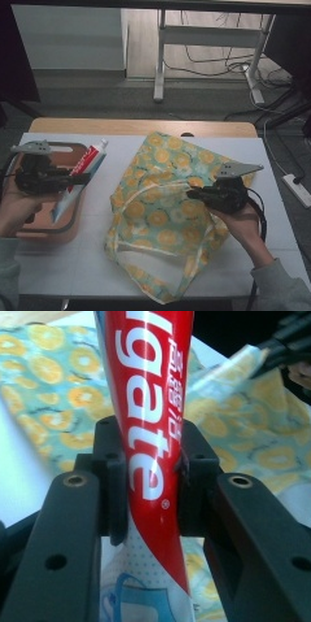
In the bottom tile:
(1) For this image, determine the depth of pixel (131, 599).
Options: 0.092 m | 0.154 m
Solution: 0.092 m
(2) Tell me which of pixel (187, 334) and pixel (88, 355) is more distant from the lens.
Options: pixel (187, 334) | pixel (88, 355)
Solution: pixel (88, 355)
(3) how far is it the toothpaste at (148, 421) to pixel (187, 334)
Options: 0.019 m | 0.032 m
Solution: 0.032 m
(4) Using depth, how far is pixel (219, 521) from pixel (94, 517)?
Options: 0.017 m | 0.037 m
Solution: 0.037 m
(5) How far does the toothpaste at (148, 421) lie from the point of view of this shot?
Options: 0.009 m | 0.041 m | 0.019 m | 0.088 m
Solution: 0.088 m
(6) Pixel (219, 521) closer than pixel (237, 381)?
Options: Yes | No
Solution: Yes
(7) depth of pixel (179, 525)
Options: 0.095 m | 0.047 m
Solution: 0.095 m
